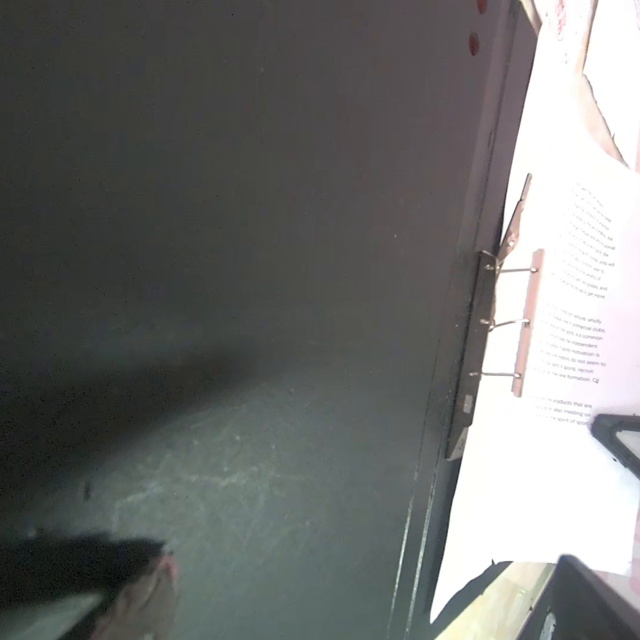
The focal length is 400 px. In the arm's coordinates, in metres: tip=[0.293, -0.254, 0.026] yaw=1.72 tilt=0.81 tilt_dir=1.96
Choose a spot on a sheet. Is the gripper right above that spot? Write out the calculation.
Sheet: at (545, 498)
Where the gripper would land: (295, 531)
Gap right in the image ~ 0.221 m
Gap up in the image ~ -0.102 m (measured parallel to the ground, though from here the point appears above the landing spot)
Image right, in the arm's axes = (cos(yaw), sin(yaw)) = (cos(1.72), sin(1.72)) = (-0.149, 0.989)
Image up, in the arm's axes = (-sin(yaw), cos(yaw)) = (-0.989, -0.149)
Move = gap right * image right + gap up * image up = 0.221 * (-0.149, 0.989) + (-0.102) * (-0.989, -0.149) = (0.068, 0.234) m
Goal = tip + move = (0.293, -0.254) + (0.068, 0.234) = (0.361, -0.020) m
Distance to move = sqrt(0.068**2 + 0.234**2) = 0.244 m
Lined up (within 0.02 m)? 0.244 >= 0.02, so no
